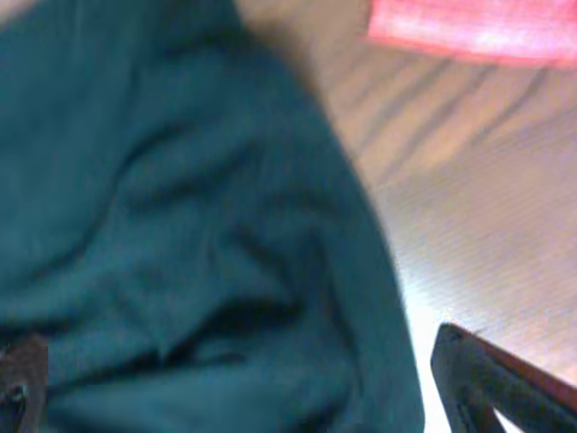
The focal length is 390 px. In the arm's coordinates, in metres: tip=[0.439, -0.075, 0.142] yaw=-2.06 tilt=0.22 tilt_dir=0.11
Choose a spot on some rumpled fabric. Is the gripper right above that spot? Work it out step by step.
Rumpled fabric: at (96, 217)
Spot straight below the gripper: (269, 210)
Offset right in the picture ≈ -0.114 m
Offset up in the picture ≈ -0.007 m
Picture right, in the arm's axes = (cos(yaw), sin(yaw)) = (cos(-2.06), sin(-2.06)) = (-0.470, -0.883)
Picture up, in the arm's axes = (-sin(yaw), cos(yaw)) = (0.883, -0.470)
Move = offset right * picture right + offset up * picture up = -0.114 * (-0.470, -0.883) + (-0.007) * (0.883, -0.470) = (0.047, 0.104) m
Target = tip + move = (0.439, -0.075) + (0.047, 0.104) = (0.486, 0.029) m
Length of the move = sqrt(0.047^2 + 0.104^2) = 0.114 m
Lined up (within 0.02 m)? 0.114 >= 0.02, so no
